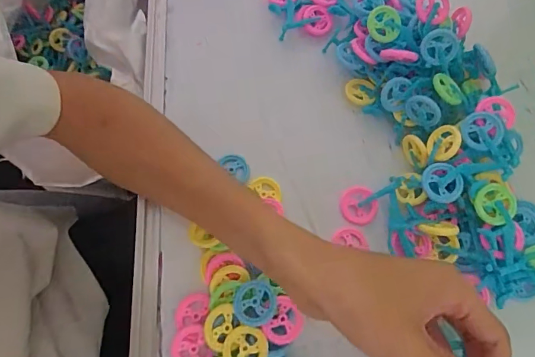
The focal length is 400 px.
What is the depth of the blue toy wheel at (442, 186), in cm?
30.3
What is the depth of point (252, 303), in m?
0.277
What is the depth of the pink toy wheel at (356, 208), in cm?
32.7
